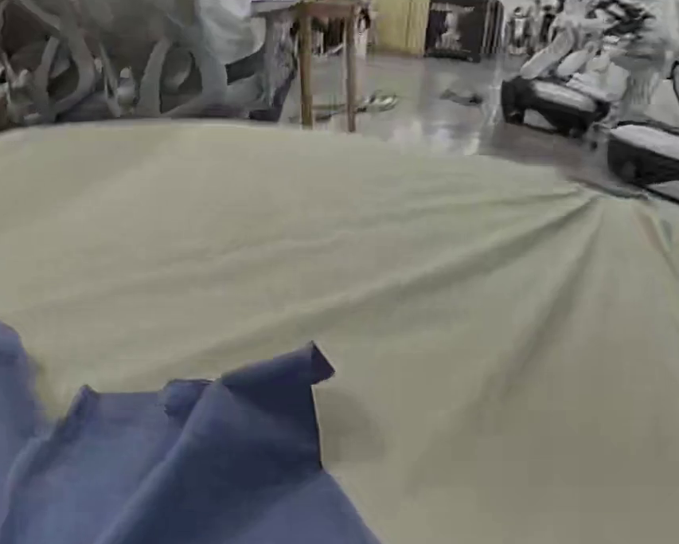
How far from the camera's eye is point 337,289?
34.7 cm

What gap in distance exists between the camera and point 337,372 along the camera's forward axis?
26.9 centimetres

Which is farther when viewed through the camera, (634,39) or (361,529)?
(634,39)

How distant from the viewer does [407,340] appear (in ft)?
0.969

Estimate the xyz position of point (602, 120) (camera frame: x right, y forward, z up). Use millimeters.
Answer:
(1906, 2949, 1228)

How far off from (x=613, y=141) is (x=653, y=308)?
7.830 ft

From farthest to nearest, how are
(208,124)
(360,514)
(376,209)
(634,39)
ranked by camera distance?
1. (634,39)
2. (208,124)
3. (376,209)
4. (360,514)

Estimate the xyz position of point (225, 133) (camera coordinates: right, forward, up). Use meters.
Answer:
(-0.198, 0.760, 0.242)

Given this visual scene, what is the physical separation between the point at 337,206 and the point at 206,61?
3.063ft

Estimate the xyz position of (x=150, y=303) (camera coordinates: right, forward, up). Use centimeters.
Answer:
(-14.5, 33.2, -1.9)

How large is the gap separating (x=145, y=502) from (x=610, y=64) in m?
3.775

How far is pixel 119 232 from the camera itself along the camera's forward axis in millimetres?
440

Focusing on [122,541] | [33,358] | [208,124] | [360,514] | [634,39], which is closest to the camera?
[122,541]

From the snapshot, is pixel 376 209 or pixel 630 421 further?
pixel 376 209

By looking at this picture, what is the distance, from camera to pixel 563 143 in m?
2.853

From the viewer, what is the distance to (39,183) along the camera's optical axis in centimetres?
61.2

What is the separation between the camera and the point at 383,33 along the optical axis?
662.1 cm

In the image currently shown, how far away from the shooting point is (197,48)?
112.7 cm

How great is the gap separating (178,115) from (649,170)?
224.0 centimetres

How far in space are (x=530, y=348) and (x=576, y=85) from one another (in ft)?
11.556

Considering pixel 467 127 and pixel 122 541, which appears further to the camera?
pixel 467 127

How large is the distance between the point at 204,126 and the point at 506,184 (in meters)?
0.551

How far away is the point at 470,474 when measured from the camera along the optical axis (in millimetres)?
205
